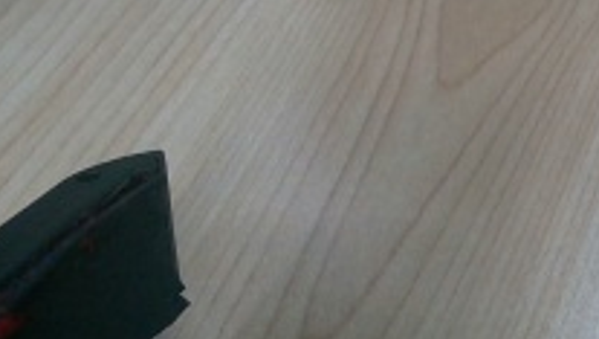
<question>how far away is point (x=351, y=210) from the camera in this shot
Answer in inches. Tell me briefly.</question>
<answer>Point (x=351, y=210) is at a depth of 4.7 inches.</answer>
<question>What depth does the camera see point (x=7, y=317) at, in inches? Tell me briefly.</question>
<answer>Point (x=7, y=317) sits 2.5 inches from the camera.</answer>
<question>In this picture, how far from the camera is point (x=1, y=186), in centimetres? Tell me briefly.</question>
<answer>Point (x=1, y=186) appears at a camera distance of 13.9 centimetres.</answer>
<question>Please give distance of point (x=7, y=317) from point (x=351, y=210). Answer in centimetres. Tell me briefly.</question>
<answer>The Euclidean distance from point (x=7, y=317) to point (x=351, y=210) measures 6.7 centimetres.</answer>
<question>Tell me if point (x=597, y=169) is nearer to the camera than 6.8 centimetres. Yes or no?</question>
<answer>No</answer>
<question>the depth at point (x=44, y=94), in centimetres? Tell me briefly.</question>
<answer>Point (x=44, y=94) sits 15.0 centimetres from the camera.</answer>
